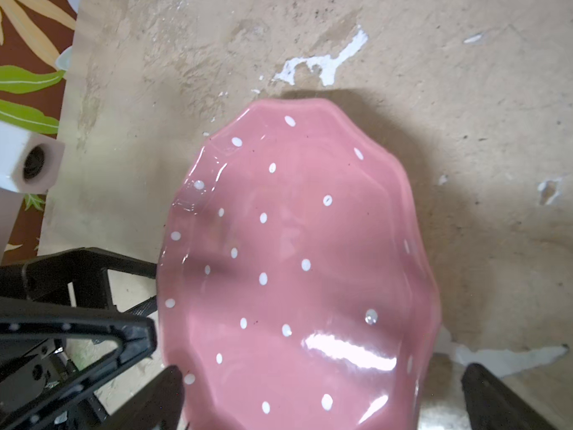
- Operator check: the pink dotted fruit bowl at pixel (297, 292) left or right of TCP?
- left
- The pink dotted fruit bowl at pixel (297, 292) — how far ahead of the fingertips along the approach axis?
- 0.059 metres
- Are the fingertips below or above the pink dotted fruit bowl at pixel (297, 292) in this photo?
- below
